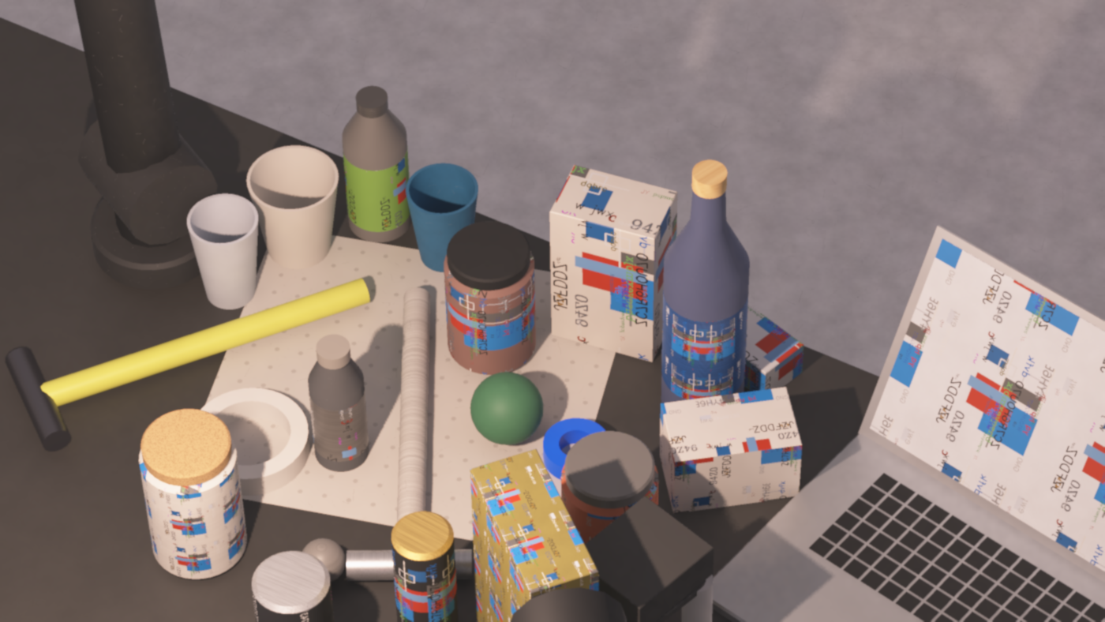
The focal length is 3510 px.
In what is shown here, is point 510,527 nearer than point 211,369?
Yes

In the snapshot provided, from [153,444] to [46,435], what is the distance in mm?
201

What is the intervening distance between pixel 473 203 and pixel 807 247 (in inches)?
52.98

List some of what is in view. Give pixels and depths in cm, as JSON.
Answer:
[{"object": "bottle", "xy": [376, 169], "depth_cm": 329.5}, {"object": "jar", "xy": [490, 297], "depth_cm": 317.0}]

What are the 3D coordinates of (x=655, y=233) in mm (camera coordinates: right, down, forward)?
(92, -70, 3144)

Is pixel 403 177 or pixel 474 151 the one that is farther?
pixel 474 151

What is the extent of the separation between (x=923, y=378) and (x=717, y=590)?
10.67 inches

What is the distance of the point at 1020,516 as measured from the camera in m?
3.109

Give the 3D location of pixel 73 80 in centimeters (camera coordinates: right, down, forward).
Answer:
(-48.1, -23.2, 352.3)

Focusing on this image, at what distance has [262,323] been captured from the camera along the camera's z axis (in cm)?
327.1

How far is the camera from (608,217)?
315.7cm

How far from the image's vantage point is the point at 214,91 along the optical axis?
15.652 ft

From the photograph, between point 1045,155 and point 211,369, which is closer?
point 211,369

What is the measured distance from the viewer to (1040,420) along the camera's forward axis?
3076mm

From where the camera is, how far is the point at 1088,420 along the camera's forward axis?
3.048 metres

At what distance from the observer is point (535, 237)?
3.373 m

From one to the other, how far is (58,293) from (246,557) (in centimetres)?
37.4

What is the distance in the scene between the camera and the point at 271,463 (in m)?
3.157
